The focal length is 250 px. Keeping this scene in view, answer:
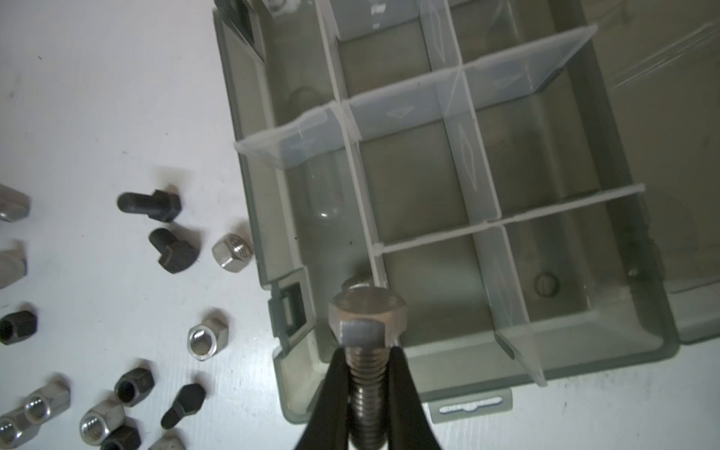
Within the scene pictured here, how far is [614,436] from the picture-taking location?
0.524 feet

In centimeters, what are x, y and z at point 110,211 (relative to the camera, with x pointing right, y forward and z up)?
(-21.4, 20.7, 0.6)

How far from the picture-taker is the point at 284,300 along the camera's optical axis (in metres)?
0.15

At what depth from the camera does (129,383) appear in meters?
0.19

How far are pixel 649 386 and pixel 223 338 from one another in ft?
0.94

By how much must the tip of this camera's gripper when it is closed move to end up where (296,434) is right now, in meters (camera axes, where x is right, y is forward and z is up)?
(-0.052, 0.088, -0.096)

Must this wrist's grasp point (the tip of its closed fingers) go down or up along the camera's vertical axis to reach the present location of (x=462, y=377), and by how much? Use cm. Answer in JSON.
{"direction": "down", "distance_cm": 2.9}

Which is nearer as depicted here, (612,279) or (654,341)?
(654,341)

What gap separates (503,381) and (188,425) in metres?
0.23

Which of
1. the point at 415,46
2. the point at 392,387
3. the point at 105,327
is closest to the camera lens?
the point at 392,387

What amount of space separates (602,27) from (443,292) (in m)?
0.20

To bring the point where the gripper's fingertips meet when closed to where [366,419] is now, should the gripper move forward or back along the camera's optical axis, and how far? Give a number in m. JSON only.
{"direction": "back", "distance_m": 0.032}

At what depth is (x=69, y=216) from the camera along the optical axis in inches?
8.31

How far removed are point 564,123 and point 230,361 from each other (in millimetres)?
278

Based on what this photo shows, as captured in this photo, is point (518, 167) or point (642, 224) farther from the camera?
point (518, 167)

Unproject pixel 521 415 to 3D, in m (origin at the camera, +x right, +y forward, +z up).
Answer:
(0.101, 0.167, -0.122)

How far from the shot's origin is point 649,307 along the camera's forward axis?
126 millimetres

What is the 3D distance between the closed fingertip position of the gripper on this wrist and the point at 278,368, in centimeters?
6.9

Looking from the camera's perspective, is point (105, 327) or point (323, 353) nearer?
point (323, 353)

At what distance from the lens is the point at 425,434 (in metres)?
0.05

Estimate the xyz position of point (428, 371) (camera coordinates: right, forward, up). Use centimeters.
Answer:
(3.5, 14.9, -8.4)

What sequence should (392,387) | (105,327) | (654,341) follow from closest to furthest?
1. (392,387)
2. (654,341)
3. (105,327)

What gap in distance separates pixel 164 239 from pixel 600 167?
0.934ft

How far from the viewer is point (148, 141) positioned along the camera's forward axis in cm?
20.6

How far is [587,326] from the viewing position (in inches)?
6.06

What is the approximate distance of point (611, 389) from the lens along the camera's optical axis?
16.1 cm

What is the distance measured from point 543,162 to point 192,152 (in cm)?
26.0
